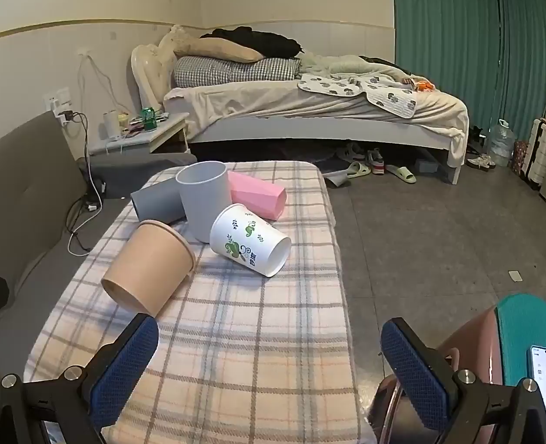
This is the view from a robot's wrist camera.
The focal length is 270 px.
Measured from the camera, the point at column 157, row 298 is 25.3 cm away.
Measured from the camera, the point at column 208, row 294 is 30.4 cm away.
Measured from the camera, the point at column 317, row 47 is 244.3 cm away.
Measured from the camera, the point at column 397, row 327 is 9.0 cm away.
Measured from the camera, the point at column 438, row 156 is 170.9 cm away.
